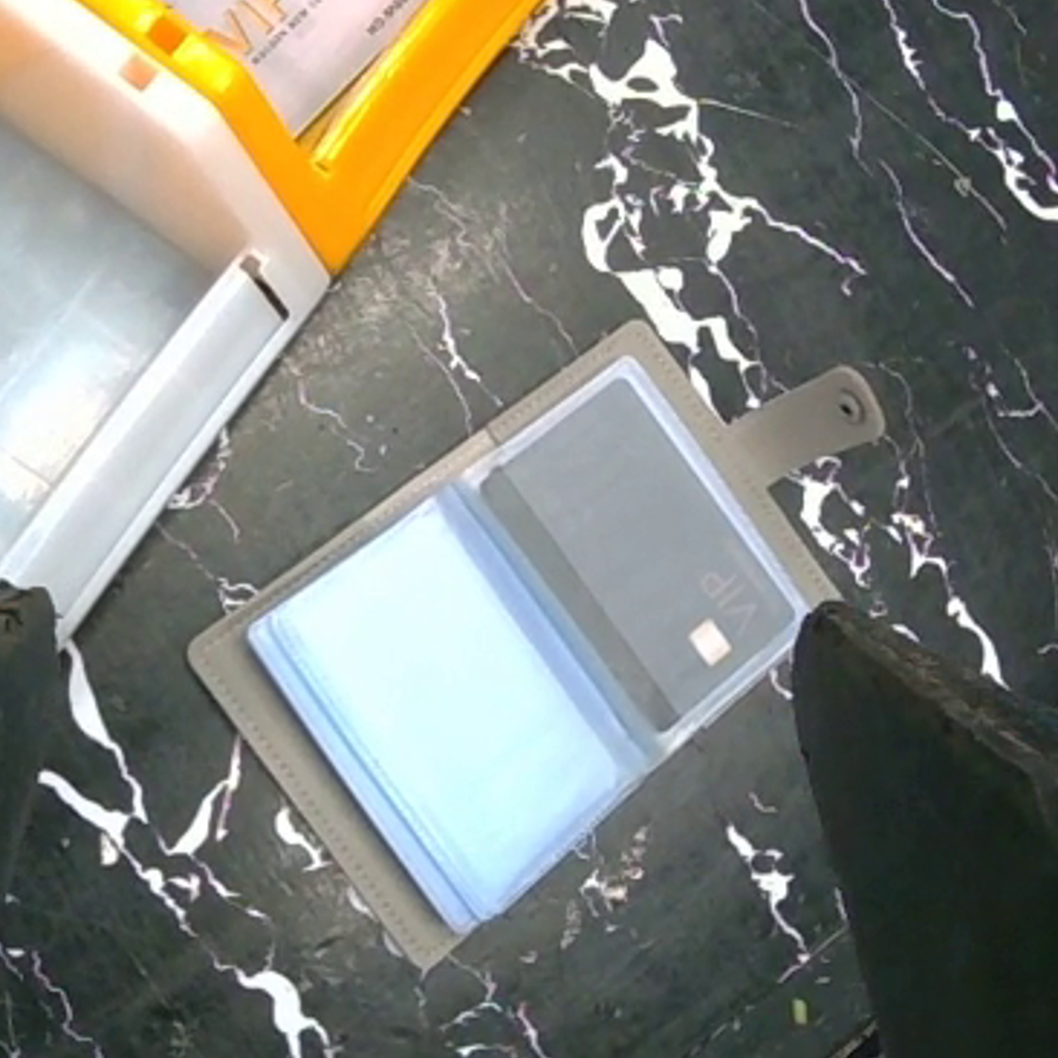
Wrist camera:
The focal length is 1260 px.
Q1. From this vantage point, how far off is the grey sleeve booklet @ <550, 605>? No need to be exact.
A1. 34 cm

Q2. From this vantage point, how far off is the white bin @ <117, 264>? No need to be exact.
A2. 32 cm

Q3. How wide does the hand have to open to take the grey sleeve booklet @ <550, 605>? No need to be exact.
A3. 10 cm

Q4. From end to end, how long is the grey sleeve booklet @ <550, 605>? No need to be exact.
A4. 19 cm

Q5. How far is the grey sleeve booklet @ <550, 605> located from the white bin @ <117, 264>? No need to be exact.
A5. 14 cm

